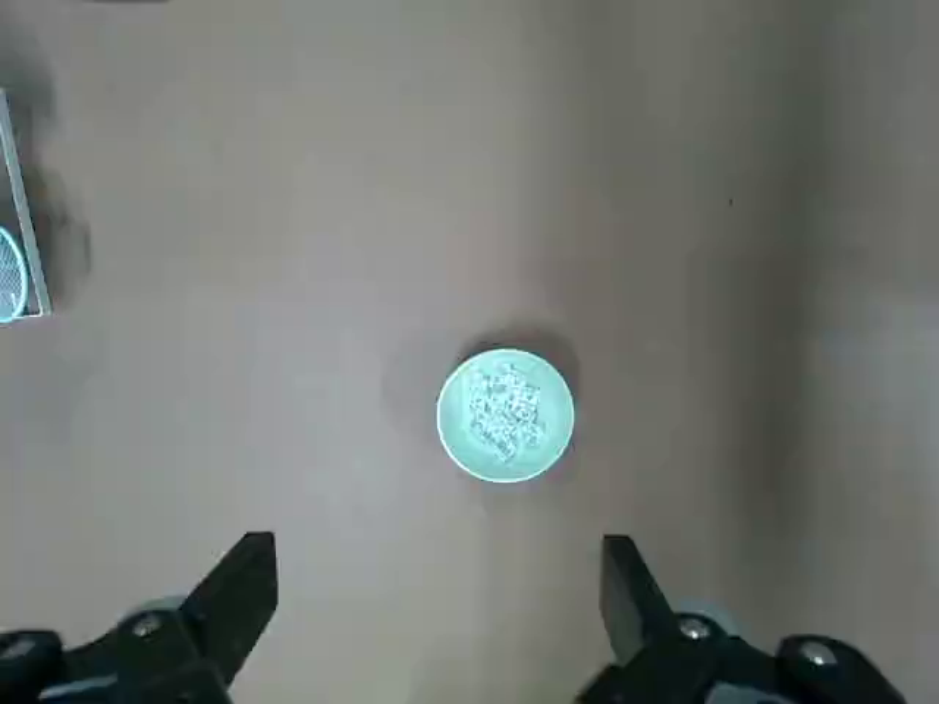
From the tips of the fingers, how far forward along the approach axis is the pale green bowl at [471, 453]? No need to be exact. approx. 42 cm
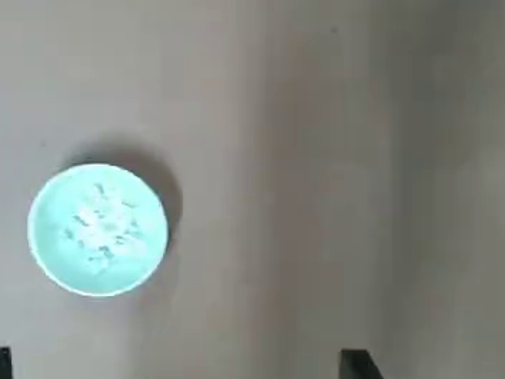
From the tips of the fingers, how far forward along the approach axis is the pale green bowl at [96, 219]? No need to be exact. approx. 42 cm
